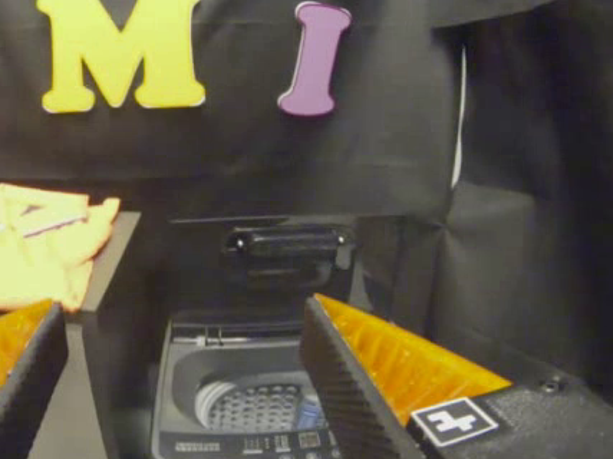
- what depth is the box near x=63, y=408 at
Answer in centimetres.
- about 43.6 cm
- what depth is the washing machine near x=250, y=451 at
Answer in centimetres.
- about 51.6 cm
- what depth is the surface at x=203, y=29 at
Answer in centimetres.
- about 86.4 cm
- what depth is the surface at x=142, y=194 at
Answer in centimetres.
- about 98.6 cm
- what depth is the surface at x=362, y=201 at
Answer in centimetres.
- about 110.2 cm
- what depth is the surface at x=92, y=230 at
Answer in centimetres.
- about 55.8 cm
